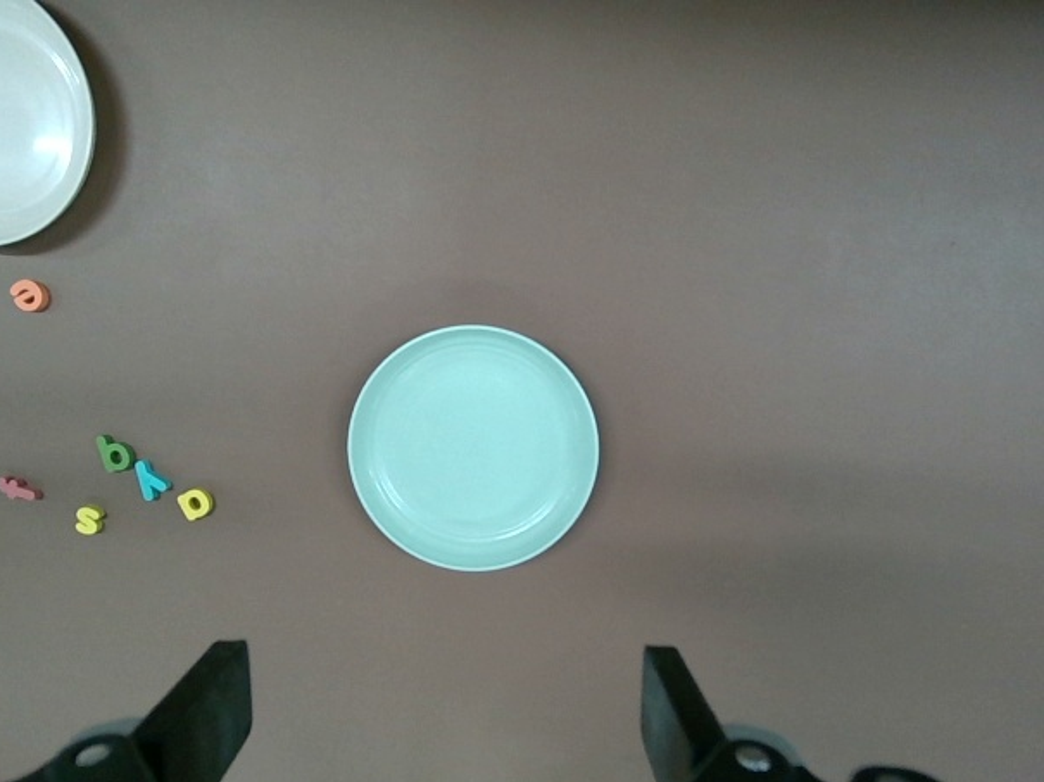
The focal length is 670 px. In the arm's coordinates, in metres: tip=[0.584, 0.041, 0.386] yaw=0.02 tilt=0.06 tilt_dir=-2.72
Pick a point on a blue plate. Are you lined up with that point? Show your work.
Blue plate: pixel (475, 435)
Where the gripper would land: (505, 424)
Error right in the picture ~ -0.025 m
Error up in the picture ~ -0.009 m
Picture right, in the arm's axes = (cos(yaw), sin(yaw)) = (cos(0.02), sin(0.02)) = (1.000, 0.020)
Picture up, in the arm's axes = (-sin(yaw), cos(yaw)) = (-0.020, 1.000)
Move = error right * picture right + error up * picture up = -0.025 * (1.000, 0.020) + (-0.009) * (-0.020, 1.000) = (-0.025, -0.009) m
Target = tip + move = (0.584, 0.041) + (-0.025, -0.009) = (0.559, 0.032) m
Length of the move = sqrt((-0.025)**2 + (-0.009)**2) = 0.027 m
Lined up (within 0.02 m)? 0.027 >= 0.02, so no
